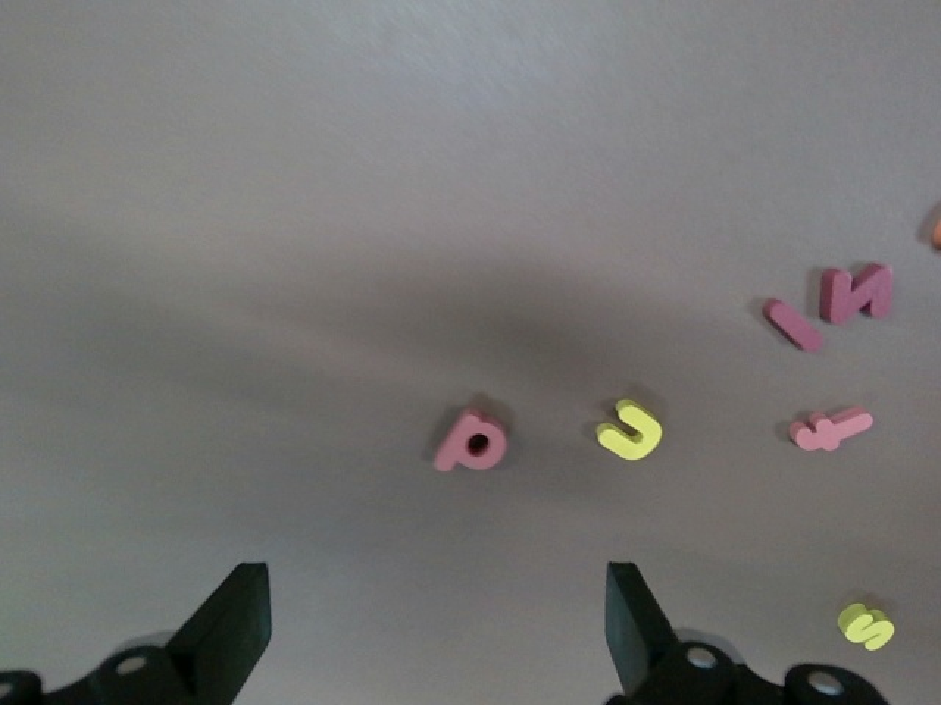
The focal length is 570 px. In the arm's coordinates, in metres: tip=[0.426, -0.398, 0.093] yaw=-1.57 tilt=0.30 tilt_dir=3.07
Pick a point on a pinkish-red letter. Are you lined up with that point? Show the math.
Pinkish-red letter: at (468, 438)
Where the gripper would land: (456, 411)
Gap right in the picture ≈ 0.005 m
Gap up in the picture ≈ -0.011 m
Picture right, in the arm's axes = (cos(yaw), sin(yaw)) = (cos(-1.57), sin(-1.57)) = (0.001, -1.000)
Picture up, in the arm's axes = (-sin(yaw), cos(yaw)) = (1.000, 0.001)
Move = gap right · picture right + gap up · picture up = 0.005 · (0.001, -1.000) + (-0.011) · (1.000, 0.001) = (-0.011, -0.005) m
Goal = tip + move = (0.426, -0.398) + (-0.011, -0.005) = (0.415, -0.403) m
Distance to move = √((-0.011)² + (-0.005)²) = 0.012 m
Lined up (within 0.02 m)? 0.012 < 0.02, so yes
